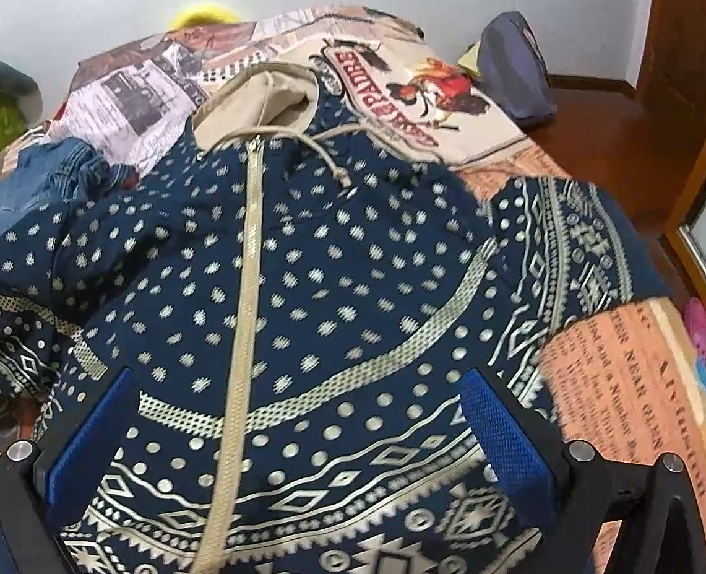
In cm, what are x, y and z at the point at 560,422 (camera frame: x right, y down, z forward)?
(14.0, 9.0, 21.6)

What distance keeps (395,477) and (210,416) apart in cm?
11.7

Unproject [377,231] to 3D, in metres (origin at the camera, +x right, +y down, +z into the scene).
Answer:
(0.021, -0.046, 0.318)

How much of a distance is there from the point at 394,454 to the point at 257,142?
0.28 metres

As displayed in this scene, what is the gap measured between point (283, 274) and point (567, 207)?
264mm

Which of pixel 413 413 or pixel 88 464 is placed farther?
pixel 413 413

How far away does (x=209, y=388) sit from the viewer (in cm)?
22.9

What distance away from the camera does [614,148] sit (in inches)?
47.59

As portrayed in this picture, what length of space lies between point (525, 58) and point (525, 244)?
4.198ft

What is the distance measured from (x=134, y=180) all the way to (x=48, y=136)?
0.33 metres

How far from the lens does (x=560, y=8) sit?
1.16 metres

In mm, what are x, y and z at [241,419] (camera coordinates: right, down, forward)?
(-65, 81, 213)

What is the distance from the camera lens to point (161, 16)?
104.9 cm

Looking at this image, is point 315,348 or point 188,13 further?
point 188,13

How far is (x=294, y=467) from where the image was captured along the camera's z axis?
185 mm

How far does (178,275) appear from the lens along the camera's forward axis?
290 millimetres

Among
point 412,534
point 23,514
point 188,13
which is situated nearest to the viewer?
point 23,514

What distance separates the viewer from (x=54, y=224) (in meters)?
0.25

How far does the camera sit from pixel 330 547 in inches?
5.73

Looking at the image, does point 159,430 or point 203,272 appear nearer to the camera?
point 159,430

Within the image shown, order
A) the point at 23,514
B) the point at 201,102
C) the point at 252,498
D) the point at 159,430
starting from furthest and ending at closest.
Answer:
the point at 201,102 → the point at 159,430 → the point at 252,498 → the point at 23,514

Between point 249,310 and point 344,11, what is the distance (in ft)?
2.18

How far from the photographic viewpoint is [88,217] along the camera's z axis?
0.897ft
